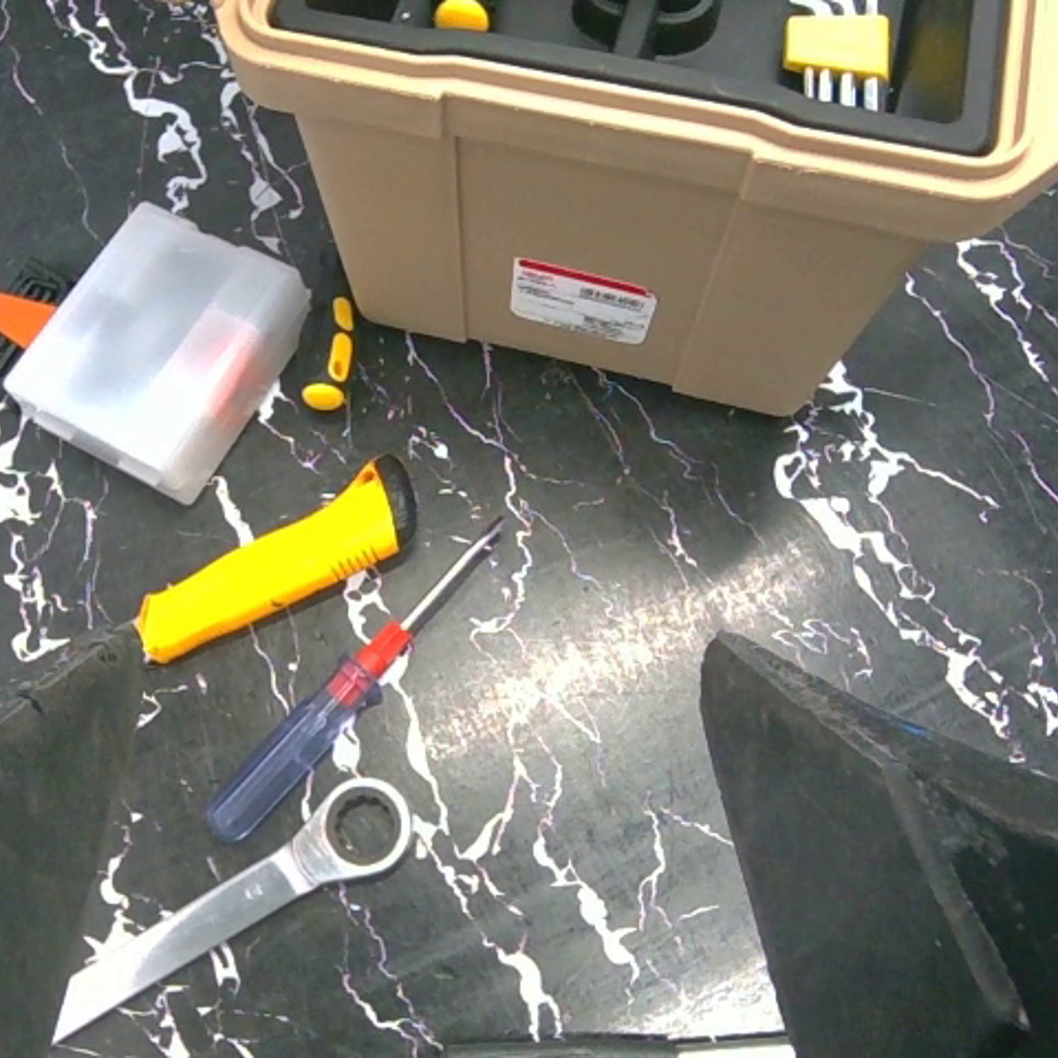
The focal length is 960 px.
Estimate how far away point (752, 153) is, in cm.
25.1
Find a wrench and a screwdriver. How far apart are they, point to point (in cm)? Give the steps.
Wrench: at (309, 865), depth ≈ 34.9 cm
Screwdriver: at (283, 759), depth ≈ 36.0 cm
Gap across the image ≈ 3.8 cm
Depth gap = 36.0 - 34.9 = 1.1 cm
Straight-line distance = √(gap across the image² + depth gap²) = √(3.8² + 1.1²) = 4.0 cm
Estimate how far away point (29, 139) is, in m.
0.488
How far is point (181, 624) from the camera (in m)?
0.377
